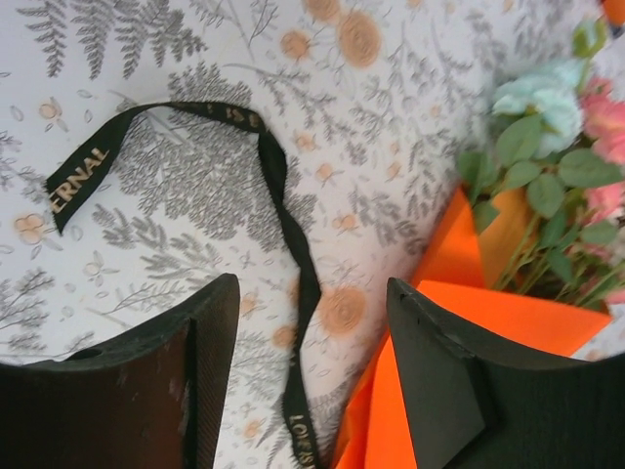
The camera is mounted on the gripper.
- After mirroring the image top-to-bottom, is the black ribbon at pixel (79, 176) on the left or right side?
- Left
- In a 180-degree rotated copy of this photo, is the gripper to the left of the black ribbon at pixel (79, 176)?
- Yes
